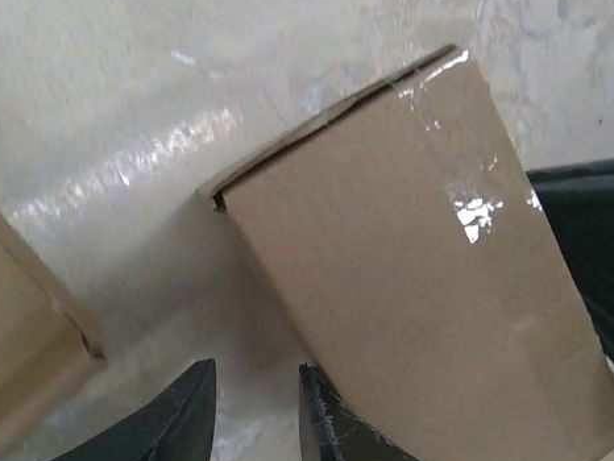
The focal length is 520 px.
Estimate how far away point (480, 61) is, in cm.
25.6
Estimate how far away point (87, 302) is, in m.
0.184
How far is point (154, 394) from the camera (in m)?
0.195
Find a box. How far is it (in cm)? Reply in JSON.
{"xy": [389, 221], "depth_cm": 10.8}
